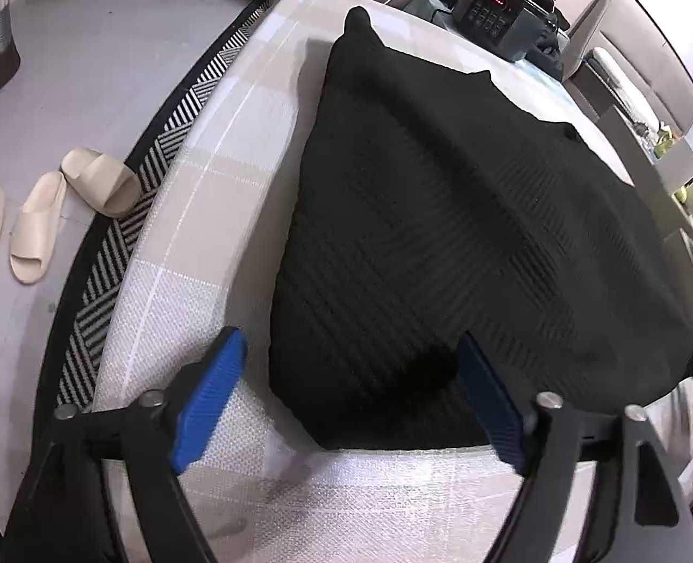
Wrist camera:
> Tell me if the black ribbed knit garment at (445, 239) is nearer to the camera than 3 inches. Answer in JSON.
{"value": false}
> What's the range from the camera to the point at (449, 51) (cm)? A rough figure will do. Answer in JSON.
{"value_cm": 37}
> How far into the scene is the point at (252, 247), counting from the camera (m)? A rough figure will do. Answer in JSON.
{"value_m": 0.16}
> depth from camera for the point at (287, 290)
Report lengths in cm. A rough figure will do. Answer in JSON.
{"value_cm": 14}
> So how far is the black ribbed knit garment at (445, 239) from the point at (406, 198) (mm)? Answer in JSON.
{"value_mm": 33}
